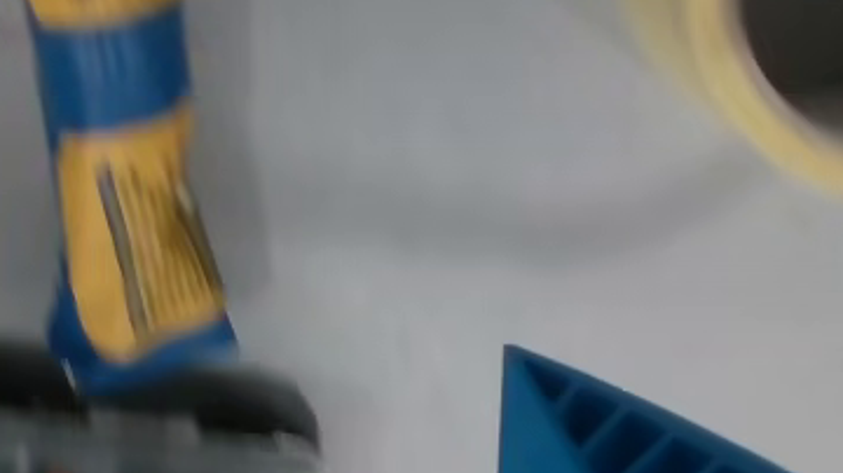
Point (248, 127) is 0.0 inches above the table.
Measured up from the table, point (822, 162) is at 1.9 inches.
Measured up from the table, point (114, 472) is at 0.7 inches.
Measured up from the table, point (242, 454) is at 0.6 inches.
